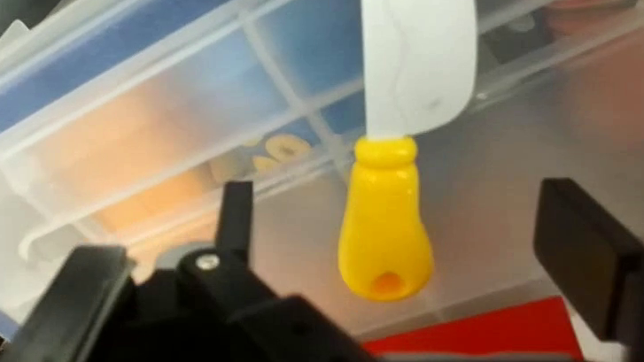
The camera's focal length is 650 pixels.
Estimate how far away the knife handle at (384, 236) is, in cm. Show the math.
Real size ≈ 4.2 cm
Endpoints: (381, 141), (387, 300)
Size in the image = √((387 − 381)² + (300 − 141)²) = 159 px
Depth = focal length × real size ÷ size in the image = 650 × 4.2 ÷ 159 = 17.2 cm
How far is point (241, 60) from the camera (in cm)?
16.4
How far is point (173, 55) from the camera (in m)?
0.165
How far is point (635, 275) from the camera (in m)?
0.114
